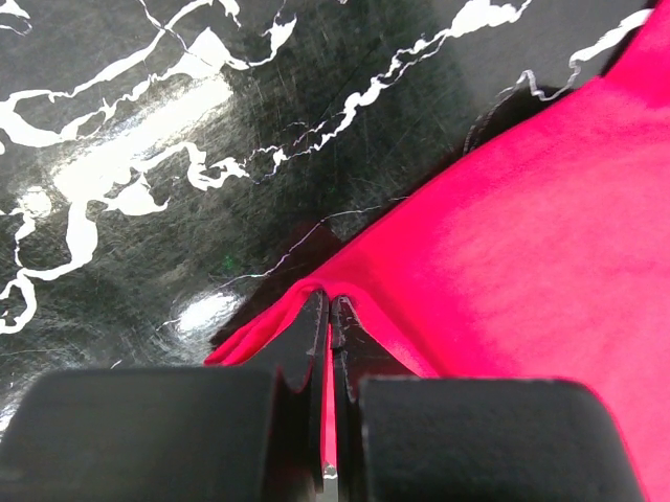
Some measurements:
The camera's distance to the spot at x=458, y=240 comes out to 18.8 centimeters.
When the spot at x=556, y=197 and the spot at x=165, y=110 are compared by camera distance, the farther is the spot at x=556, y=197.
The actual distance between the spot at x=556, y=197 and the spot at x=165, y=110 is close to 17.3 centimeters.
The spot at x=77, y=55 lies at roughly 14.5 centimeters from the camera.
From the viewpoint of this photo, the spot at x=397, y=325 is 20.1 centimeters away.
